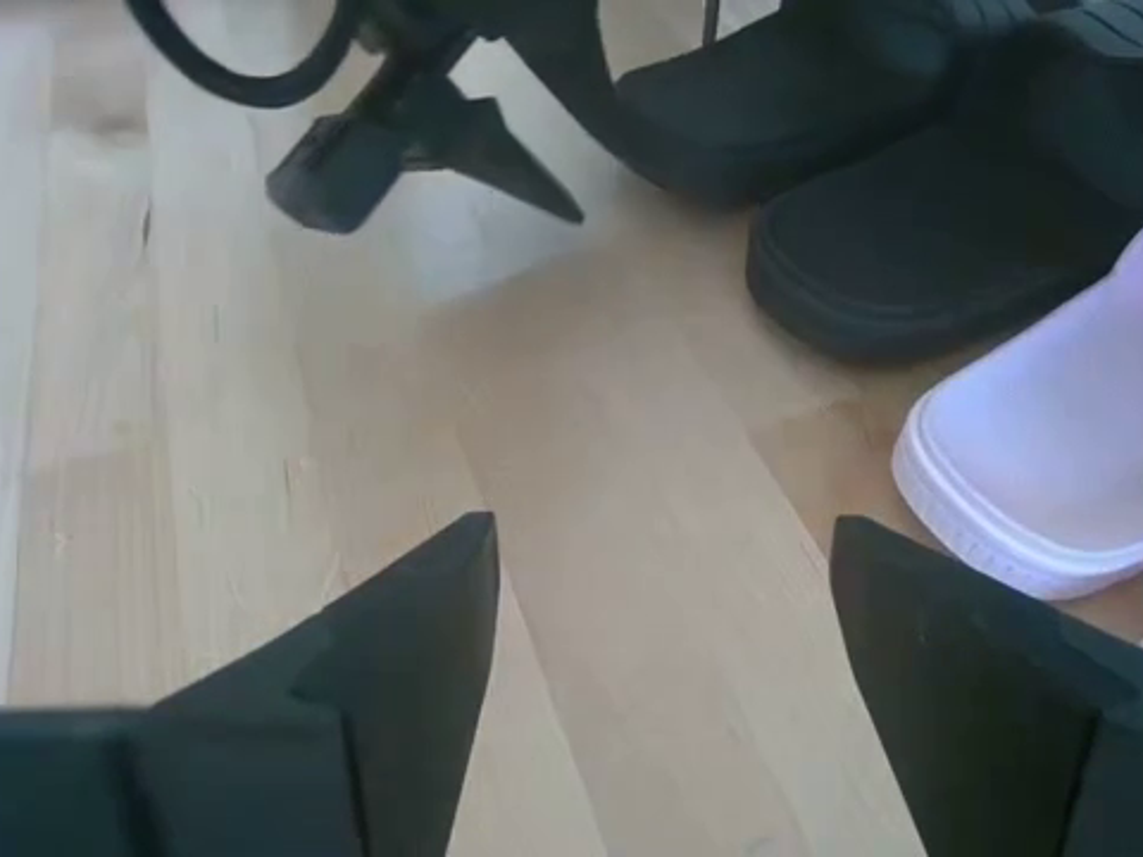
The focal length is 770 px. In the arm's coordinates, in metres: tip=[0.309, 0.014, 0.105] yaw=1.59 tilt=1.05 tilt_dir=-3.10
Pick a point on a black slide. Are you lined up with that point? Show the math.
Black slide: at (1127, 117)
Going straight down, the gripper lands at: (660, 788)
Offset right in the picture ≈ 0.192 m
Offset up in the picture ≈ 0.228 m
Picture right, in the arm's axes = (cos(yaw), sin(yaw)) = (cos(1.59), sin(1.59)) = (-0.019, 1.000)
Picture up, in the arm's axes = (-sin(yaw), cos(yaw)) = (-1.000, -0.019)
Move = offset right × picture right + offset up × picture up = 0.192 × (-0.019, 1.000) + 0.228 × (-1.000, -0.019) = (-0.232, 0.188) m
Target = tip + move = (0.309, 0.014) + (-0.232, 0.188) = (0.077, 0.202) m
Distance to move = √((-0.232)² + 0.188²) = 0.299 m
Lined up (within 0.02 m)? 0.299 ≥ 0.02, so no
